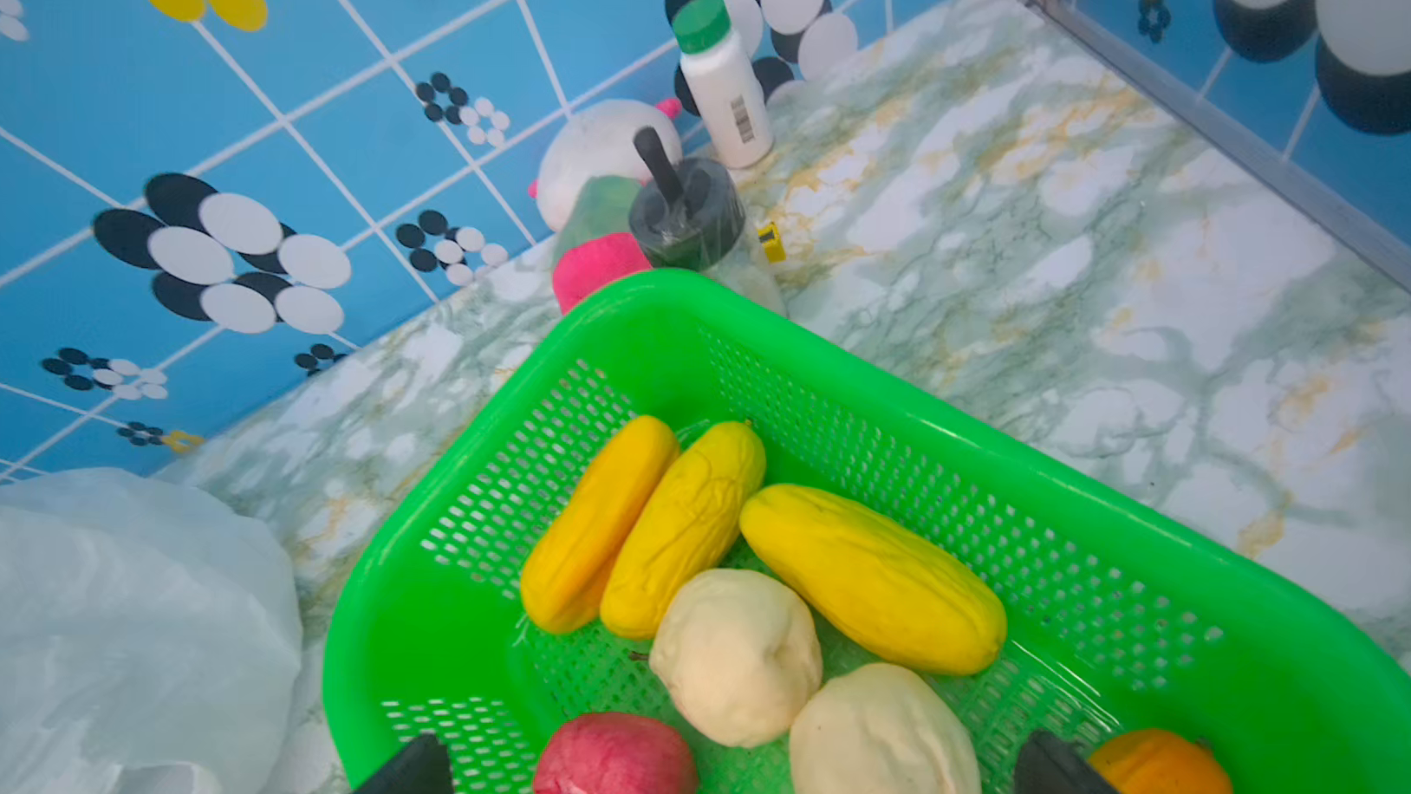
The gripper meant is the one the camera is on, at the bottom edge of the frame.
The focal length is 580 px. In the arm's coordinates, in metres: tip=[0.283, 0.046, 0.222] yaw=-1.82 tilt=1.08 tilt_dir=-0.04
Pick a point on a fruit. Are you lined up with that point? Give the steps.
Fruit: pixel (736, 657)
Where the gripper would land if lowered vertically: (858, 792)
Offset right in the image ≈ -0.043 m
Offset up in the image ≈ 0.045 m
Image right, in the arm's axes = (cos(yaw), sin(yaw)) = (cos(-1.82), sin(-1.82)) = (-0.247, -0.969)
Image up, in the arm's axes = (-sin(yaw), cos(yaw)) = (0.969, -0.247)
Move = offset right × image right + offset up × image up = -0.043 × (-0.247, -0.969) + 0.045 × (0.969, -0.247) = (0.054, 0.031) m
New position = tip + move = (0.283, 0.046) + (0.054, 0.031) = (0.337, 0.077) m
Length of the move = √(0.054² + 0.031²) = 0.062 m
Lined up (within 0.02 m)? 0.062 ≥ 0.02, so no
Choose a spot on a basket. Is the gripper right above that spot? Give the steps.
Basket: pixel (390, 640)
Where the gripper would land if lowered vertically: (858, 792)
Offset right in the image ≈ -0.233 m
Offset up in the image ≈ 0.069 m
Image right, in the arm's axes = (cos(yaw), sin(yaw)) = (cos(-1.82), sin(-1.82)) = (-0.247, -0.969)
Image up, in the arm's axes = (-sin(yaw), cos(yaw)) = (0.969, -0.247)
Move = offset right × image right + offset up × image up = -0.233 × (-0.247, -0.969) + 0.069 × (0.969, -0.247) = (0.124, 0.209) m
New position = tip + move = (0.283, 0.046) + (0.124, 0.209) = (0.407, 0.255) m
Length of the move = √(0.124² + 0.209²) = 0.243 m
Lined up (within 0.02 m)? 0.243 ≥ 0.02, so no
